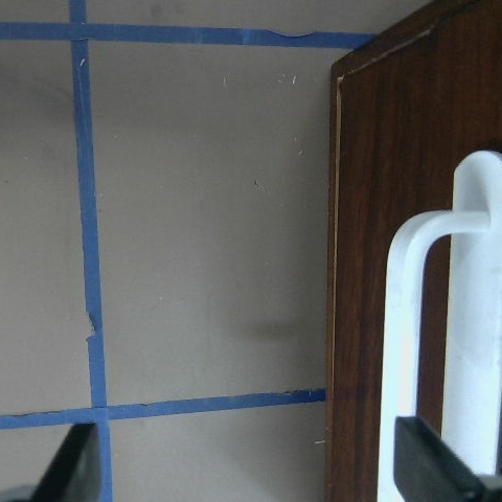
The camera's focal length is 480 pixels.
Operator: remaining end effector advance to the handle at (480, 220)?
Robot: Around 0.4 in
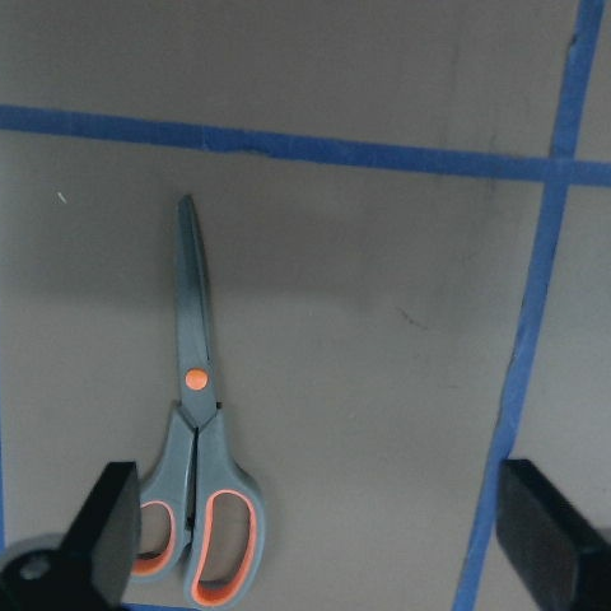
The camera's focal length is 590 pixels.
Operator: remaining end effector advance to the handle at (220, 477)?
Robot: Around 4.3 in
